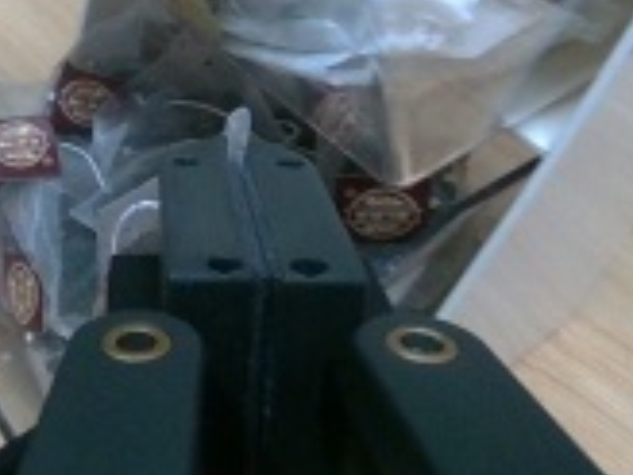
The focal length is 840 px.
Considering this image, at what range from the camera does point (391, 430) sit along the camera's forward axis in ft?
0.225

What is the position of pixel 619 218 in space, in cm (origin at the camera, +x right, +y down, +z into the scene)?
(7.9, -0.6, 24.7)

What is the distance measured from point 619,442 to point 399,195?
0.136 metres

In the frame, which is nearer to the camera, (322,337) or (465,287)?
(322,337)

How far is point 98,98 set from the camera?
8.36 inches

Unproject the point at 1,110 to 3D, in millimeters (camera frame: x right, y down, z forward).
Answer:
(-87, -35, 220)

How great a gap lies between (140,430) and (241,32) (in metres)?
0.095

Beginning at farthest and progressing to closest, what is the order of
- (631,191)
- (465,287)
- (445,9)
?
(631,191) → (465,287) → (445,9)

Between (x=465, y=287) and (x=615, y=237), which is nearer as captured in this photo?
(x=465, y=287)

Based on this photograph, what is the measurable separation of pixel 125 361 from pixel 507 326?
7.08 inches

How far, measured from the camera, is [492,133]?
16.3 centimetres

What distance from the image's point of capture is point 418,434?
6.5 cm

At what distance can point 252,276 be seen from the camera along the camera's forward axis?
8.2 cm

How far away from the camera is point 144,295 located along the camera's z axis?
92mm

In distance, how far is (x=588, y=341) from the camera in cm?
30.5

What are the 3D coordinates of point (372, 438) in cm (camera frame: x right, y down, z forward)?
(0.4, 1.6, 7.3)

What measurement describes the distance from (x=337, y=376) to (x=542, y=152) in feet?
0.315

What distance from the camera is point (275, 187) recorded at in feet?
0.350

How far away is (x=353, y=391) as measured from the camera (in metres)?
0.077

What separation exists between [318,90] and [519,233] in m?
0.064

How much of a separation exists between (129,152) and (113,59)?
28 millimetres

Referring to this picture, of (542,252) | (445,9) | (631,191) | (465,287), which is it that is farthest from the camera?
(631,191)

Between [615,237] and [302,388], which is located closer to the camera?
[302,388]
